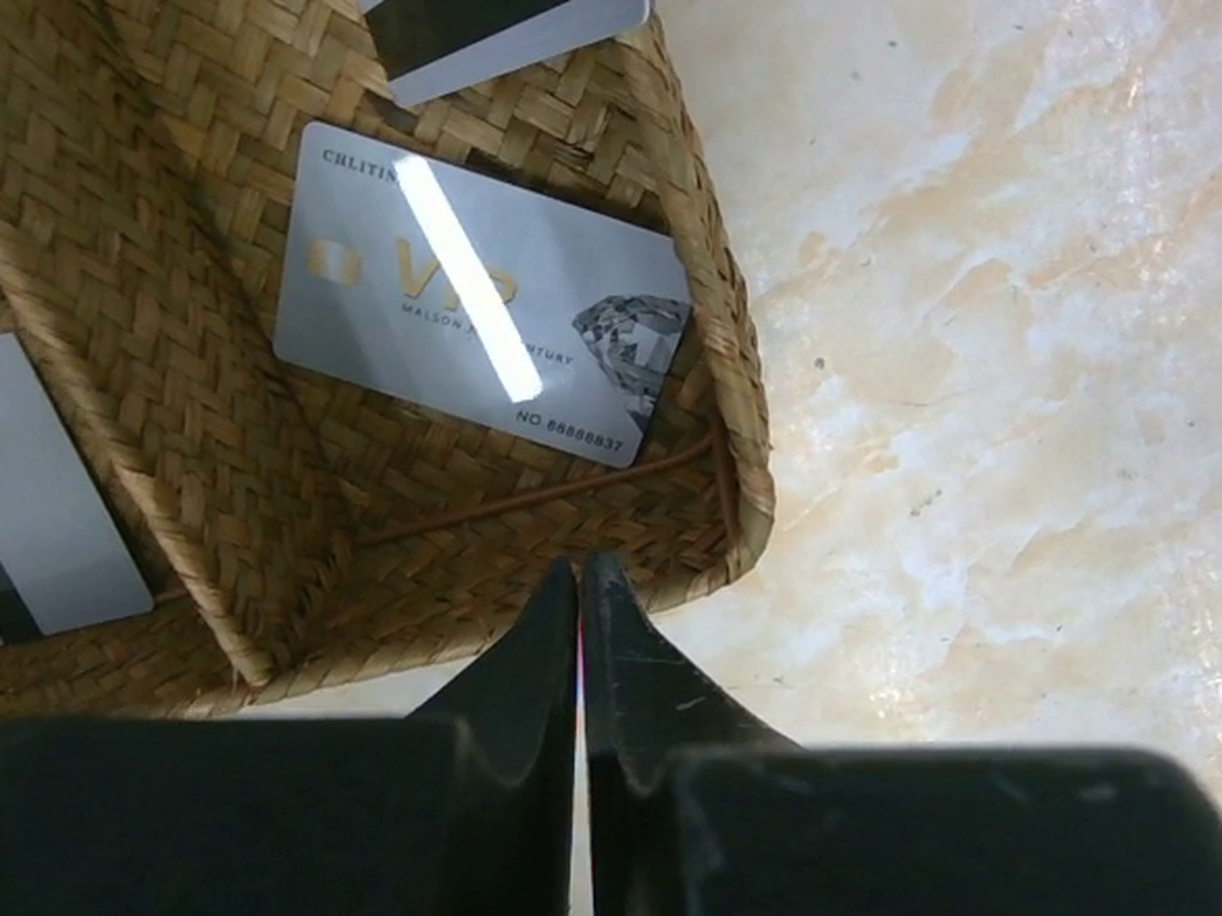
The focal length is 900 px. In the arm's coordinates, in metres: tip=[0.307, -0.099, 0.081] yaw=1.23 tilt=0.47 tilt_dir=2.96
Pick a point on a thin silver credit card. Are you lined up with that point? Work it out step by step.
Thin silver credit card: pixel (481, 300)
Going straight down, the gripper lands at: (606, 441)
Gap right in the picture ≈ -0.027 m
Gap up in the picture ≈ 0.032 m
Picture right, in the arm's axes = (cos(yaw), sin(yaw)) = (cos(1.23), sin(1.23)) = (0.334, 0.942)
Picture up, in the arm's axes = (-sin(yaw), cos(yaw)) = (-0.942, 0.334)
Move = gap right × picture right + gap up × picture up = -0.027 × (0.334, 0.942) + 0.032 × (-0.942, 0.334) = (-0.039, -0.015) m
Target = tip + move = (0.307, -0.099) + (-0.039, -0.015) = (0.268, -0.114) m
Length of the move = √((-0.039)² + (-0.015)²) = 0.042 m
Lined up (within 0.02 m)? 0.042 ≥ 0.02, so no
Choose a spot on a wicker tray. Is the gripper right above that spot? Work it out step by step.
Wicker tray: pixel (346, 525)
Going straight down, the gripper lands at: (606, 441)
Gap right in the picture ≈ -0.062 m
Gap up in the picture ≈ -0.024 m
Picture right, in the arm's axes = (cos(yaw), sin(yaw)) = (cos(1.23), sin(1.23)) = (0.334, 0.942)
Picture up, in the arm's axes = (-sin(yaw), cos(yaw)) = (-0.942, 0.334)
Move = gap right × picture right + gap up × picture up = -0.062 × (0.334, 0.942) + (-0.024) × (-0.942, 0.334) = (0.002, -0.066) m
Target = tip + move = (0.307, -0.099) + (0.002, -0.066) = (0.309, -0.165) m
Length of the move = √(0.002² + (-0.066)²) = 0.066 m
Lined up (within 0.02 m)? 0.066 ≥ 0.02, so no
